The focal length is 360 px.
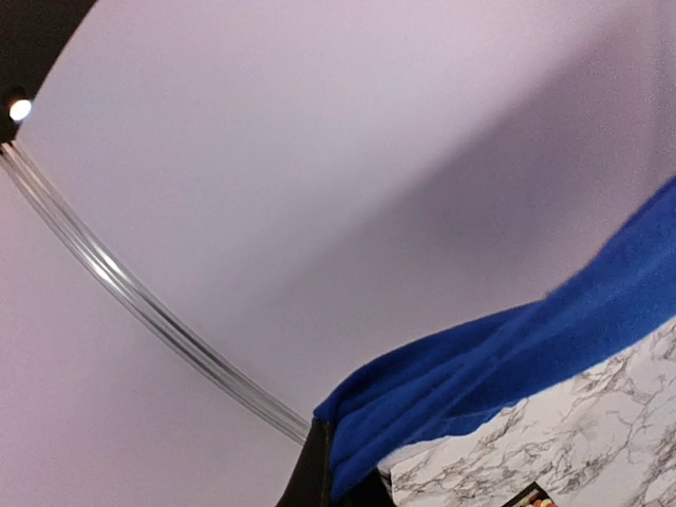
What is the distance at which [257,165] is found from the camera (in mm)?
409

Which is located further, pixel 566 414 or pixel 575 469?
pixel 566 414

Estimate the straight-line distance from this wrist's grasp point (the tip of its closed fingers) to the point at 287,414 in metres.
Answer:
0.542

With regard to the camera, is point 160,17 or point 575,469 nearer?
point 160,17

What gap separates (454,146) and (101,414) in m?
0.522

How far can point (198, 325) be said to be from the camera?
505 millimetres

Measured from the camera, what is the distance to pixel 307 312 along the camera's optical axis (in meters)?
0.495

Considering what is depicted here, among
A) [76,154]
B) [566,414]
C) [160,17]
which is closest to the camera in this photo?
[160,17]

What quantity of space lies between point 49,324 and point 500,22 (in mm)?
642

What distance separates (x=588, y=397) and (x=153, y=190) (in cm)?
75.1

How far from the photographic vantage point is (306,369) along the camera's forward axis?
54.0 centimetres

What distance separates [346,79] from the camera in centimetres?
36.9

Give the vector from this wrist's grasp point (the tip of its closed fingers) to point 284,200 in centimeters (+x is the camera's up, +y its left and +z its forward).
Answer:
(11.0, 6.1, 33.5)

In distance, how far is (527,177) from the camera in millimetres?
414

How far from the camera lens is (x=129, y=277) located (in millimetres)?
464

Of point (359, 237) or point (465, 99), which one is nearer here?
point (465, 99)

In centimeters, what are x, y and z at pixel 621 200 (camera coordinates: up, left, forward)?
(7.2, -43.2, 42.2)

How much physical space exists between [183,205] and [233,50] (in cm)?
20.1

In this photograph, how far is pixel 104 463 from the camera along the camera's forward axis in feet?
0.939

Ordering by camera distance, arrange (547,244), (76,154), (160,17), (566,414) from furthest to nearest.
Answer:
1. (566,414)
2. (547,244)
3. (76,154)
4. (160,17)

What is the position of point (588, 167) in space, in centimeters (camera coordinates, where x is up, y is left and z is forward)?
(11.1, -35.0, 40.4)

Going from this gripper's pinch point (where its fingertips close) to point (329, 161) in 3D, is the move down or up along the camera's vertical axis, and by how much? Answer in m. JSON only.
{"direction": "up", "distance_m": 0.153}

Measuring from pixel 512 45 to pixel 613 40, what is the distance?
0.168 m

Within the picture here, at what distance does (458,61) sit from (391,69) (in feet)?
0.264

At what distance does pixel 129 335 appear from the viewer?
435 millimetres

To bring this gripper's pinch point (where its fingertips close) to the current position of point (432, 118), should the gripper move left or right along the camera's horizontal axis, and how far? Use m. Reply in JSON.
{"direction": "right", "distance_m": 0.112}

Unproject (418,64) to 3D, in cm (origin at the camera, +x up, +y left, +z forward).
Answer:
(20.5, -9.4, 36.1)
